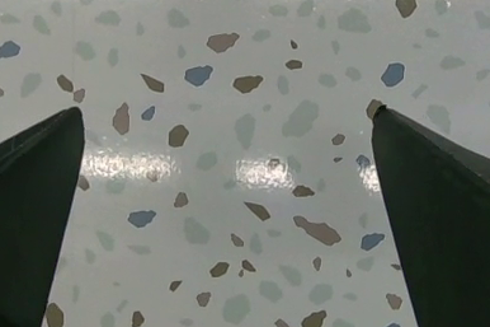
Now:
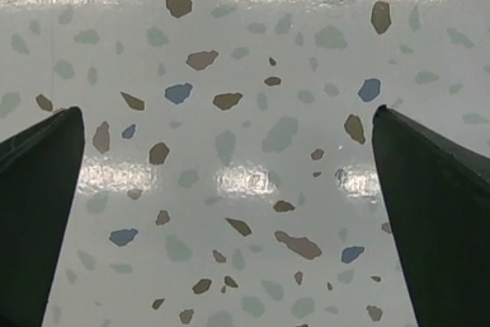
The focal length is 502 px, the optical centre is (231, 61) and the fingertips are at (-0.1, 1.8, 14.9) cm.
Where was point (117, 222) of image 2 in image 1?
[136, 203]
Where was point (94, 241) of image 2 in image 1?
[113, 221]
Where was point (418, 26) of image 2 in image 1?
[444, 9]
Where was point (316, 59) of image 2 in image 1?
[339, 42]
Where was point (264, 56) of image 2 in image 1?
[286, 39]
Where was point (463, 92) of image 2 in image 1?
out of view
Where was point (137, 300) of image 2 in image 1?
[155, 282]
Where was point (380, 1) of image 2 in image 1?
out of view
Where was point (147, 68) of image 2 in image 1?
[168, 49]
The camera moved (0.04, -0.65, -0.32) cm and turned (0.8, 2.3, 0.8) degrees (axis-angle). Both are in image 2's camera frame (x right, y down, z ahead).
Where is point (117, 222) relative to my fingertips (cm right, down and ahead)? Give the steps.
Same point in image 1: (136, 203)
Lens distortion: small
Corrected for the turn = (136, 203) rotated by (-0.8, -2.3, -0.8) degrees = (117, 213)
Disparity in y = 213 - 222 = -9 px, too small to triangulate
Estimated depth ≈ 33.0 cm
Right of the camera = (x - centre x) · depth / focal length = (117 - 231) · 33.0 / 502 = -7.5 cm
Down from the camera = (y - centre y) · depth / focal length = (222 - 61) · 33.0 / 502 = 10.6 cm
Offset = (right, down, depth) - fingertips = (-7.5, 10.6, 33.0) - (-0.1, 1.8, 14.9) = (-7.4, 8.8, 18.1) cm
Is that point where the fingertips would close? no
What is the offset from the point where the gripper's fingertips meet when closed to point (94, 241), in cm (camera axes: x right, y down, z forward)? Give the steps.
Same point in image 1: (113, 221)
Lens distortion: small
Corrected for the turn = (113, 221) rotated by (-0.8, -2.3, -0.8) degrees = (93, 232)
Disparity in y = 232 - 241 = -9 px, too small to triangulate
Estimated depth ≈ 33.2 cm
Right of the camera = (x - centre x) · depth / focal length = (94 - 231) · 33.2 / 502 = -9.1 cm
Down from the camera = (y - centre y) · depth / focal length = (241 - 61) · 33.2 / 502 = 11.9 cm
Offset = (right, down, depth) - fingertips = (-9.1, 11.9, 33.2) - (-0.1, 1.8, 14.9) = (-9.0, 10.1, 18.3) cm
Is that point where the fingertips would close? no
